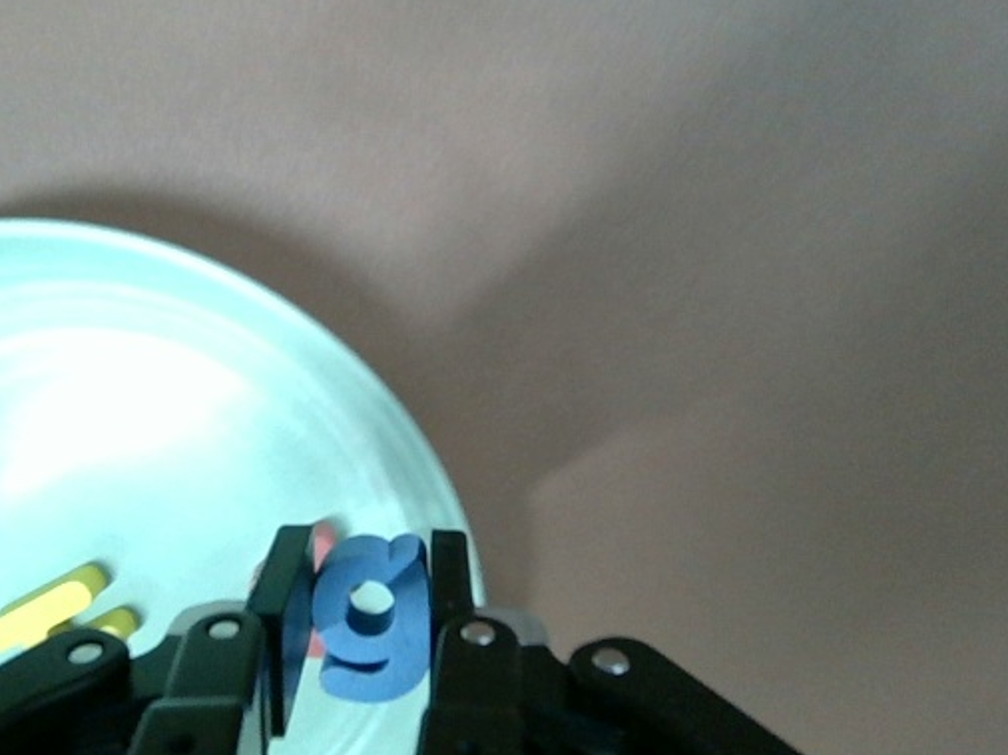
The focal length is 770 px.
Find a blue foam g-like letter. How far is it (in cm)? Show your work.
Position in the image: (379, 650)
Edges: (368, 536), (375, 701)
Span in the image = sqrt((375 - 368)**2 + (701 - 536)**2) = 165 px
Actual span ~ 3.1 cm
Depth = focal length * actual span / span in the image = 770 * 3.1 / 165 = 14.5 cm
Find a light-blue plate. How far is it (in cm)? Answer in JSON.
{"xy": [16, 401], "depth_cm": 19.4}
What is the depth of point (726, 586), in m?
0.207
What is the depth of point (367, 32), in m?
0.180
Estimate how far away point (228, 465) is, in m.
0.196
